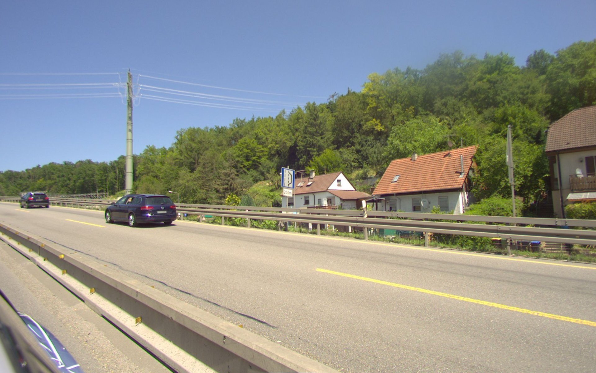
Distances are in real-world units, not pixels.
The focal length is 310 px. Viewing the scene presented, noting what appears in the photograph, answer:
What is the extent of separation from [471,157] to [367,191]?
2457 cm

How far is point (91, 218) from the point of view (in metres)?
19.0

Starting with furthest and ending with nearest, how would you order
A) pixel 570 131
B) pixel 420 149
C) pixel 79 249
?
pixel 420 149, pixel 570 131, pixel 79 249

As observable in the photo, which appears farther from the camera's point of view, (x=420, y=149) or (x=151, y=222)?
(x=420, y=149)

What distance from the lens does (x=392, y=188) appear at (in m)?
35.9

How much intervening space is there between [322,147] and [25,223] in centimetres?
5561

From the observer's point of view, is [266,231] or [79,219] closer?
[266,231]

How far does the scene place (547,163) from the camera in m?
31.7

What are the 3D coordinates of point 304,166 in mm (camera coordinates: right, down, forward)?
(2509, -4214, 70862)

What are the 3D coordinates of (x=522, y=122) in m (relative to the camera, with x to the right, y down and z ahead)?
(31.24, -8.31, 42.25)

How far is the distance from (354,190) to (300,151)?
24860 millimetres

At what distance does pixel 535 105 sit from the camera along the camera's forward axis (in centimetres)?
4970

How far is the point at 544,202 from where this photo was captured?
3097cm

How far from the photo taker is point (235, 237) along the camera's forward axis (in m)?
10.7

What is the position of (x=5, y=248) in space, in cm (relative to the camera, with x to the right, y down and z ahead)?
(-785, 168, 843)

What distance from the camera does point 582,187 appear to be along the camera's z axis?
21.4 meters

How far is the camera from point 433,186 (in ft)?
104

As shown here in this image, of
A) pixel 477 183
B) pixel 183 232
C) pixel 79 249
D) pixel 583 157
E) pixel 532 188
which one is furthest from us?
pixel 477 183

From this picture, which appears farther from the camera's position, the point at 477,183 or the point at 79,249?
the point at 477,183

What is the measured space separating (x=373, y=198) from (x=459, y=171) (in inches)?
523

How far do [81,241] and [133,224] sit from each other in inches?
158

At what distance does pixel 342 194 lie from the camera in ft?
149

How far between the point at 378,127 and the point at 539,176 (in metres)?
44.7
